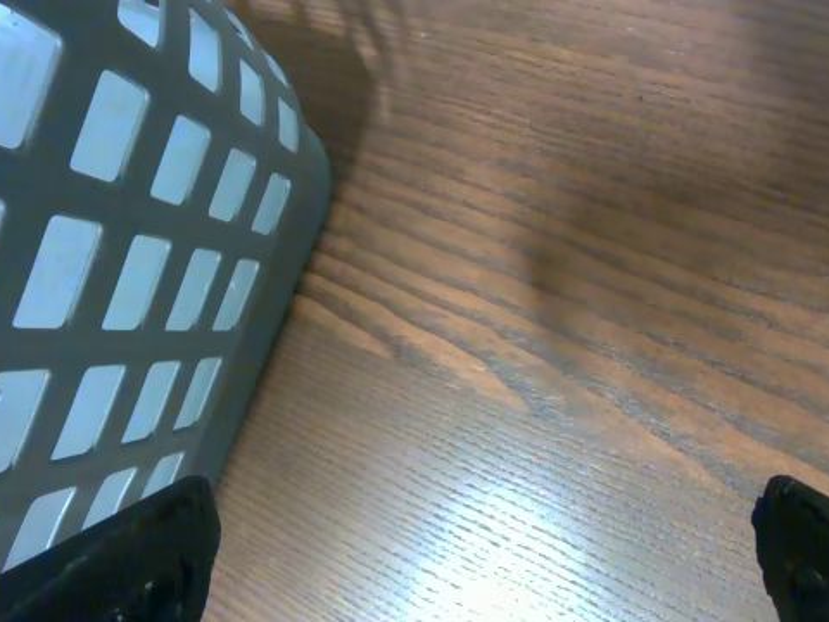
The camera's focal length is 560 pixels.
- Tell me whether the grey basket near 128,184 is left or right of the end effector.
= left
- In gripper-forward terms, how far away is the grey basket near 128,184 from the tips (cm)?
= 5.3
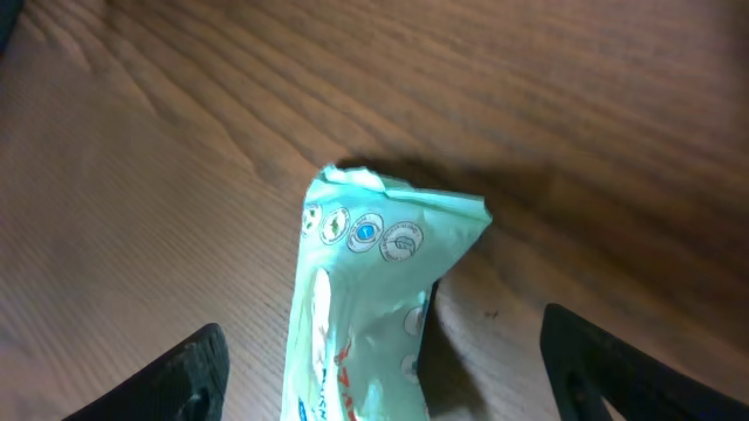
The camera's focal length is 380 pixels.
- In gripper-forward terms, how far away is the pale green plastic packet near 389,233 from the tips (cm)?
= 2.8
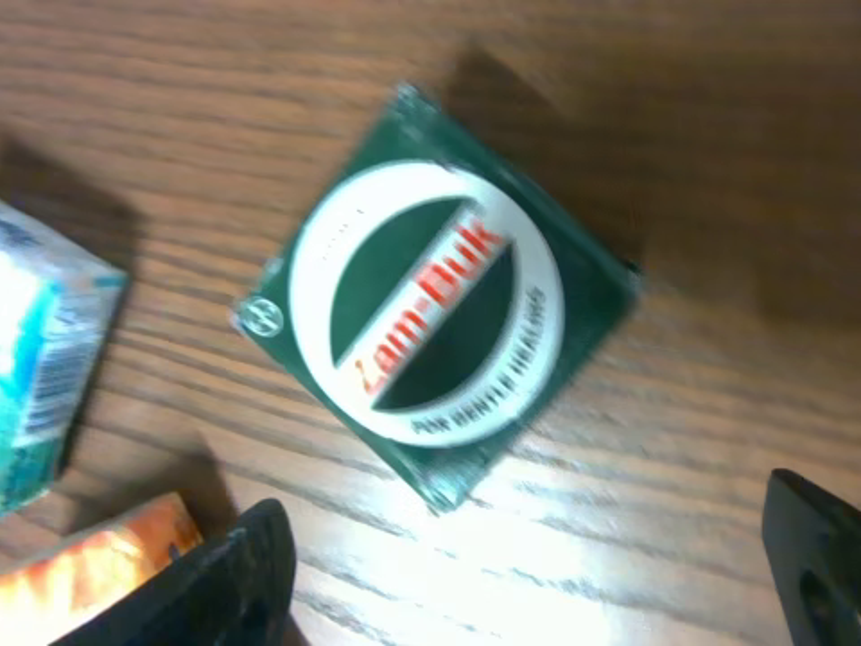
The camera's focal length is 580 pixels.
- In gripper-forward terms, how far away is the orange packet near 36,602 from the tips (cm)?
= 2.5
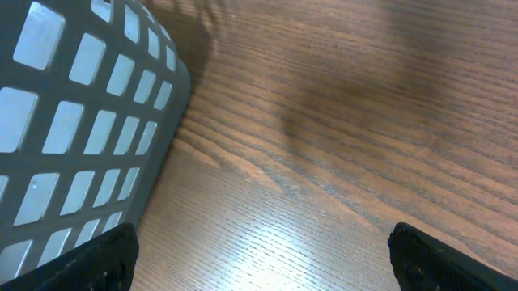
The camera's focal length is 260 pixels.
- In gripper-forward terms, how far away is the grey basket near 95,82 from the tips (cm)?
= 5.3
